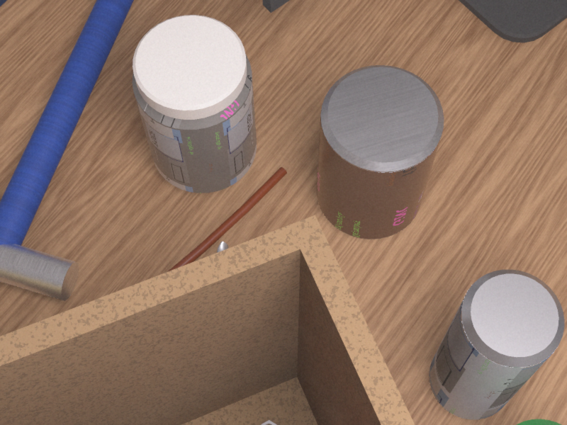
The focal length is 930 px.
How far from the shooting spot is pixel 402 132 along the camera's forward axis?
1.811ft

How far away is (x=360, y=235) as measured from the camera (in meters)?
0.634

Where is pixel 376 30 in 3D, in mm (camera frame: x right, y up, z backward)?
(71, 139, -715)

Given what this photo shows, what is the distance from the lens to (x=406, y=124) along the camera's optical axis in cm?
55.4

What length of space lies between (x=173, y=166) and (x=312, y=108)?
12.3cm

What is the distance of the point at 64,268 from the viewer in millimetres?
607

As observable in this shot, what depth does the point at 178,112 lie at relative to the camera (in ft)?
1.835

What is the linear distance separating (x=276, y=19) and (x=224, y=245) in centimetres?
19.4

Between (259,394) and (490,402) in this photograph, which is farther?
(259,394)

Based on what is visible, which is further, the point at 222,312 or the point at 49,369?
the point at 222,312

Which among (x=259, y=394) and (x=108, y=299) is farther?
(x=259, y=394)

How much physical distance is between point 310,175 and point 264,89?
7.9 centimetres

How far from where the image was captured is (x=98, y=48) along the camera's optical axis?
683 mm

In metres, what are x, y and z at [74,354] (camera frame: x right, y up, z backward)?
(-0.090, -0.062, -0.405)

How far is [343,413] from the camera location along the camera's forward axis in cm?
46.1

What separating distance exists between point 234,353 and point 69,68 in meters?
0.281

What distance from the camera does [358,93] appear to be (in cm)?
56.3
